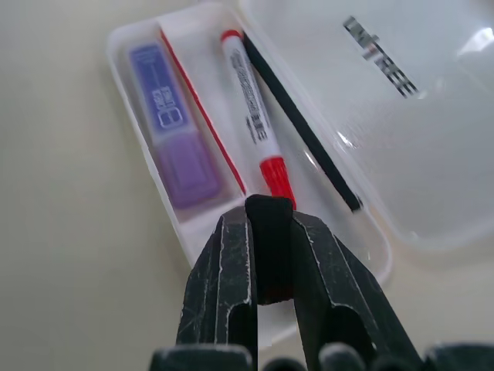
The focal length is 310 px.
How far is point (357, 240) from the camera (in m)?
0.149
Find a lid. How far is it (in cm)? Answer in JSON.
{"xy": [388, 79], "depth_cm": 14.4}
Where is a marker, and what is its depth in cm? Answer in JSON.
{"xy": [272, 162], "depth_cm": 15.7}
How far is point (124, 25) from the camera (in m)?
0.205
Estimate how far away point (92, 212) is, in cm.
15.6
